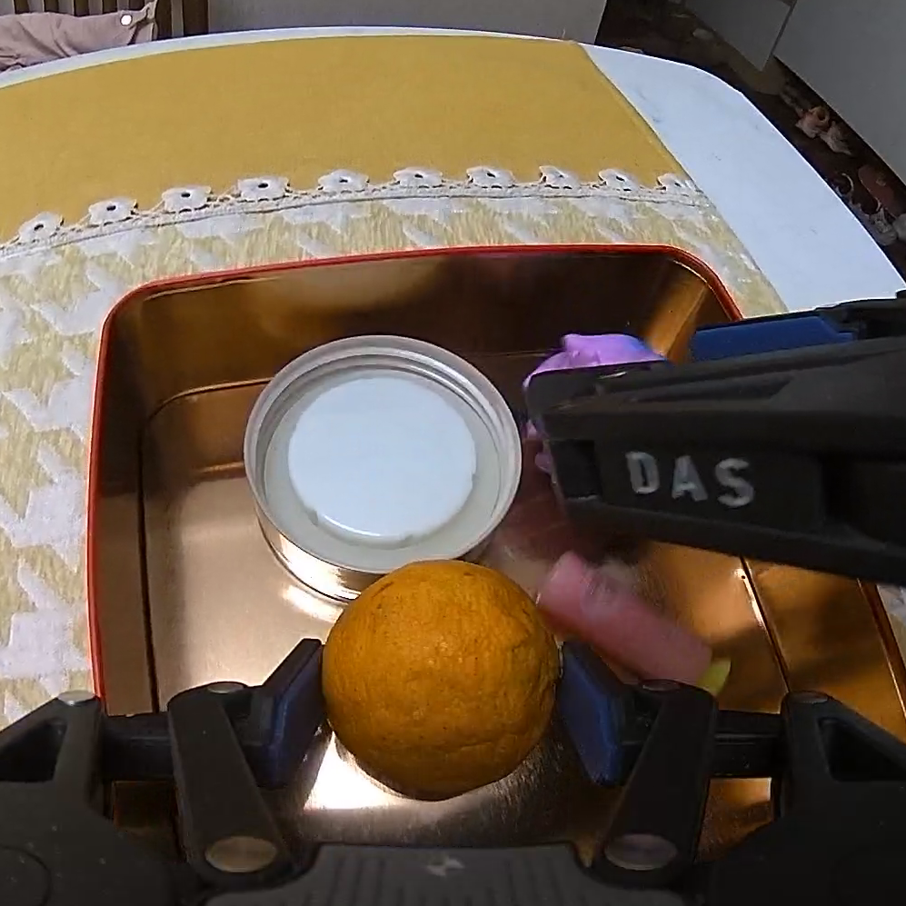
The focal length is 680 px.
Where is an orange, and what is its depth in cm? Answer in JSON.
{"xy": [441, 666], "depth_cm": 12.6}
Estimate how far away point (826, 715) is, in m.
0.085
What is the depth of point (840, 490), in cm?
6.5
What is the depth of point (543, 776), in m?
0.178
